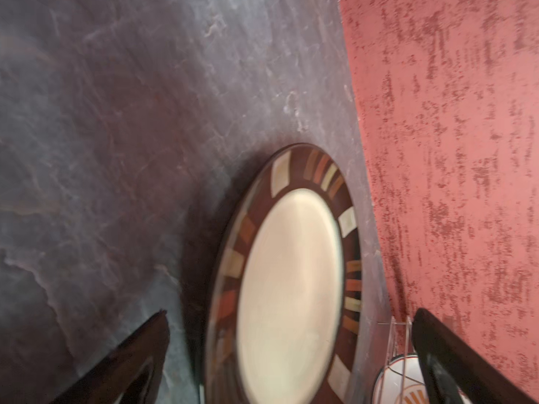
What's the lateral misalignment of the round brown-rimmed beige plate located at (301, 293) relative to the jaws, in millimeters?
right 9 mm
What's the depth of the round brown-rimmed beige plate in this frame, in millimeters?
201 mm
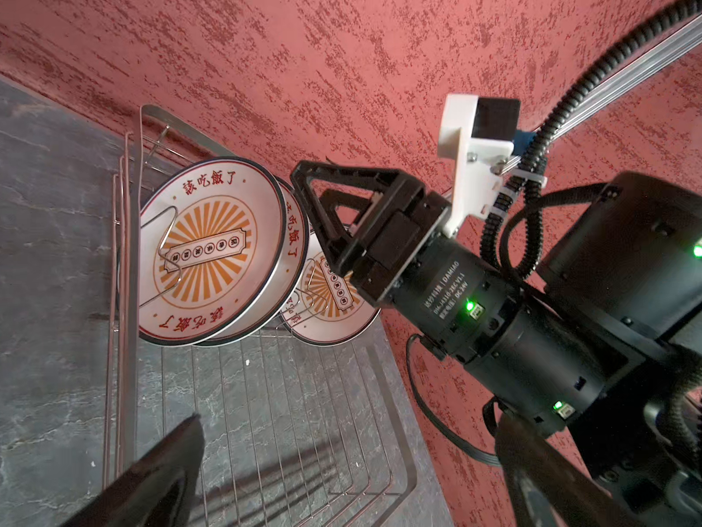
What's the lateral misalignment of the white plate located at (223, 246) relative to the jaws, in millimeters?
left 119 mm
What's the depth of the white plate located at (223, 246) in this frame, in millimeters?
280 mm
